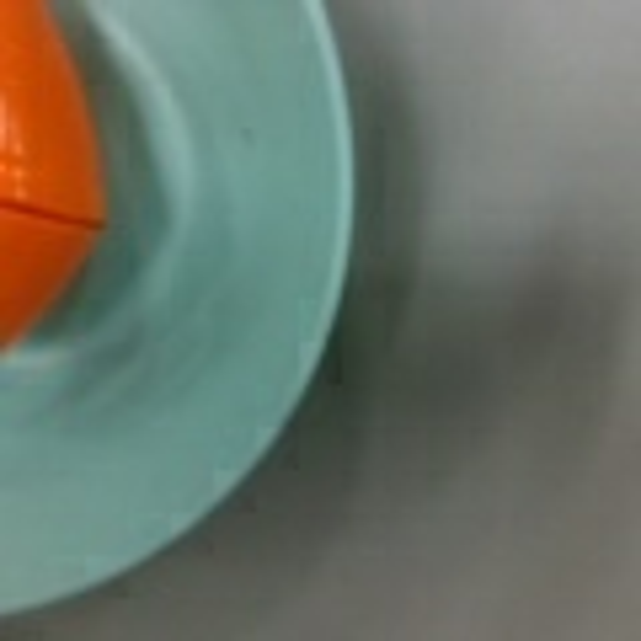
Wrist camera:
Identify whichever of point (200, 494) and point (600, 243) lies farther from the camera. -> point (600, 243)
I need to know which of point (253, 403) and point (622, 264) is farther from the camera. -> point (622, 264)
Range to point (136, 397)? In cm, please. Just the number. -> 15.1
How far is point (77, 130) from me, looking through this camera? In cm, please. Just the number. -> 13.2
How far into the scene is point (184, 606), counting from the camera? In cm, please. Just the number. -> 17.5
Could you work out the distance between point (622, 264) and point (253, 403)? In cm, please. Just the number. -> 8.0
Taking depth into account, what's the distance between point (136, 397) and point (600, 243)? In cm, please. Just the number. -> 9.4
Point (200, 494) from point (184, 606), distance? In cm, please. Just the number. -> 6.4
